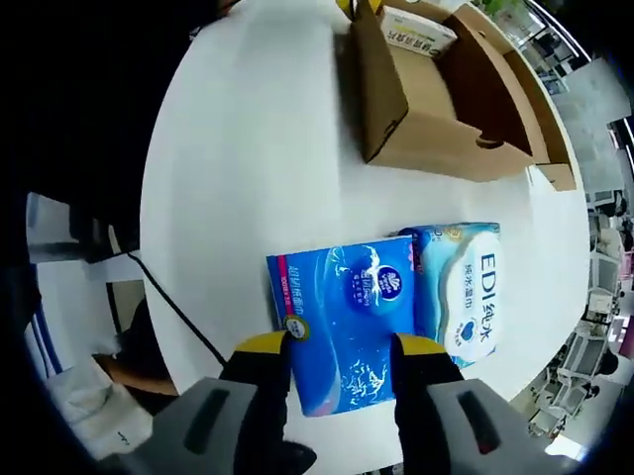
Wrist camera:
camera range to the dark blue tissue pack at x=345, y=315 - 0.123 m
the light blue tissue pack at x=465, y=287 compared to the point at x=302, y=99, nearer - the light blue tissue pack at x=465, y=287
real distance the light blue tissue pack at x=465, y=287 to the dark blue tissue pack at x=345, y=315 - 0.090 m
